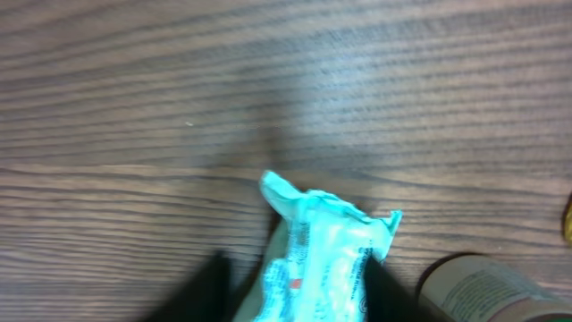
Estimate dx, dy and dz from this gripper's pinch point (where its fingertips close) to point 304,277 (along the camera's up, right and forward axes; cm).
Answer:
(-1.1, 0.8, 1.7)

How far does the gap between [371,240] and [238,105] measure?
3.97 inches

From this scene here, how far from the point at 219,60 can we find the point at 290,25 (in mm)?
44

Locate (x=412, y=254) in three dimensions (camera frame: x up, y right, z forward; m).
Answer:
(-0.058, 0.078, 0.180)

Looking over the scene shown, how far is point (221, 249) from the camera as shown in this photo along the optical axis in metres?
0.177

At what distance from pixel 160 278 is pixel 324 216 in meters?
0.124

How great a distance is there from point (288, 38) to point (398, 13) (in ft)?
0.207

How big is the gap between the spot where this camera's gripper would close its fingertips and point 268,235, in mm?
83

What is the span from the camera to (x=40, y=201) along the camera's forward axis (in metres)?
0.171

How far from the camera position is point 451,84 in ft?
0.547

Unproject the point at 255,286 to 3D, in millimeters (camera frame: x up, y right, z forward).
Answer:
(-77, -20, 179)

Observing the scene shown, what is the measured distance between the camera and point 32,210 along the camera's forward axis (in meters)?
0.171

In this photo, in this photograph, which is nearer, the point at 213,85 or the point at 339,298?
the point at 339,298

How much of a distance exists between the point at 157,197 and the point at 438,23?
190 millimetres

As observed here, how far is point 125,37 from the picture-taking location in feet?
0.525

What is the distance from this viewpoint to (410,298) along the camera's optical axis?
0.064m

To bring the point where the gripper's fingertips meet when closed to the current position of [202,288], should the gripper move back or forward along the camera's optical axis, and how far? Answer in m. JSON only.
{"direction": "back", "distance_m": 0.028}

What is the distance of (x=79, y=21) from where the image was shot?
0.159m

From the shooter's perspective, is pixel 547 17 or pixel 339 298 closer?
pixel 339 298

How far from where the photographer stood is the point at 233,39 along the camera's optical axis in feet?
0.530

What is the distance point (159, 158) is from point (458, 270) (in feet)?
0.606

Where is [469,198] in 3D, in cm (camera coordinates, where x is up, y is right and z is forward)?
(-2.2, 11.2, 17.6)

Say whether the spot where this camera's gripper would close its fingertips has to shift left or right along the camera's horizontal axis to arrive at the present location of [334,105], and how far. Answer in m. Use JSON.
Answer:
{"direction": "right", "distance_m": 0.028}

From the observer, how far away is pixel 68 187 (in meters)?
0.170
